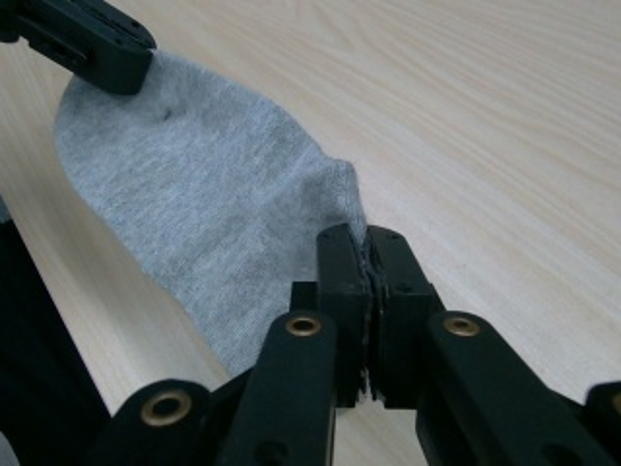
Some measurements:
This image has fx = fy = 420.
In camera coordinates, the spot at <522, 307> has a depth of 187 millimetres.
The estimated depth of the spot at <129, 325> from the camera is 202 millimetres.
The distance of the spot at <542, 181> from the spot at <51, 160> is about 290 millimetres.
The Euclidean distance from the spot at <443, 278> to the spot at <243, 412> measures 163 millimetres.
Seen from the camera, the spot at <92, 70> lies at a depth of 158 millimetres.
